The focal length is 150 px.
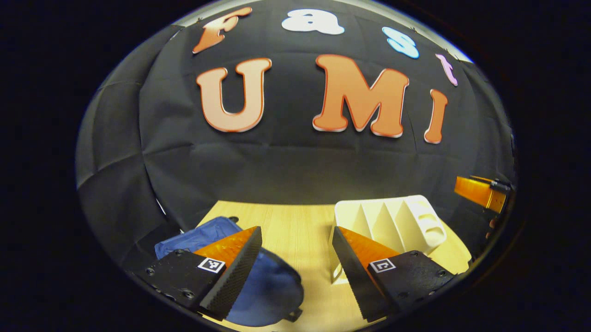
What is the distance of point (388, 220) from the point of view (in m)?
0.349

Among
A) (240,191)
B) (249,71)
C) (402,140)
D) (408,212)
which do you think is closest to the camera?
(408,212)

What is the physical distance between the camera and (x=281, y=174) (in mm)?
600

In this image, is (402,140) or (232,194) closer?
(402,140)

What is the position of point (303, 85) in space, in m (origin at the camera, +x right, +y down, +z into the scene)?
(0.027, -0.304, 0.405)

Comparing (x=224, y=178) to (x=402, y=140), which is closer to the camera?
(x=402, y=140)

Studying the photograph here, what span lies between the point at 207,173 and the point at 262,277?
1.856ft

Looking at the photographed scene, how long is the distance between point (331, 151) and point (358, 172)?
0.162 m

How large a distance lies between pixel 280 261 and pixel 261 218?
0.875 feet

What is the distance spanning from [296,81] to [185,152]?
586 mm

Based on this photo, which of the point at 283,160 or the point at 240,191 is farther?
the point at 240,191

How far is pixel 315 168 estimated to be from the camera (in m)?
0.569

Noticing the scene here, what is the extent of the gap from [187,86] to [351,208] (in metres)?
0.822

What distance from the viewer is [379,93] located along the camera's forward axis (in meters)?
0.387

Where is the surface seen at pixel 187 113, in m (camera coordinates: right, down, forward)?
(-0.459, -0.271, 0.469)

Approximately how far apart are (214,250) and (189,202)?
0.775 m

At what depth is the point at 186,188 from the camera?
2.027 ft

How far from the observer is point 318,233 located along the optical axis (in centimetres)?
50.6

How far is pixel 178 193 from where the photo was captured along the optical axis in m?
0.603

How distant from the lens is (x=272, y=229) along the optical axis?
0.534 m

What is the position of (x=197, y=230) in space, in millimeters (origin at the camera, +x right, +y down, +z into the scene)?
(-328, 237, 382)

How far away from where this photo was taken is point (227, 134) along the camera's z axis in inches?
20.59

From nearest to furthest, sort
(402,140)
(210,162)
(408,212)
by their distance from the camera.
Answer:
(408,212) → (402,140) → (210,162)
